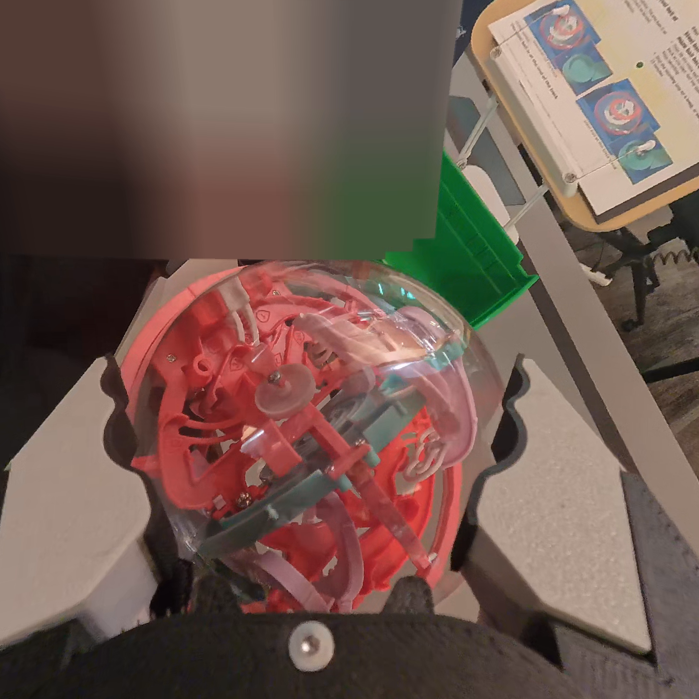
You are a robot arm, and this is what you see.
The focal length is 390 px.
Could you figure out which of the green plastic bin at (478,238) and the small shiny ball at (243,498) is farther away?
the green plastic bin
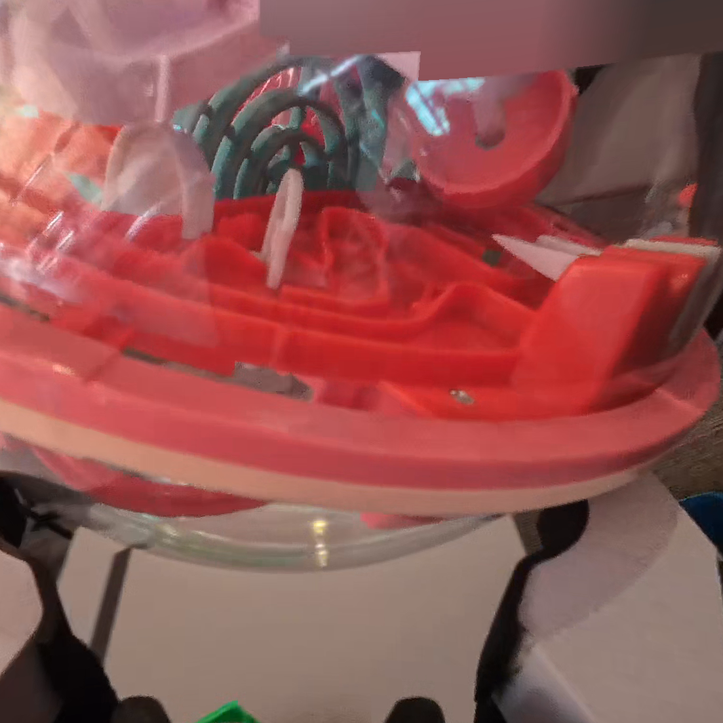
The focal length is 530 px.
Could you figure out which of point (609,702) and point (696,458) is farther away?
point (696,458)
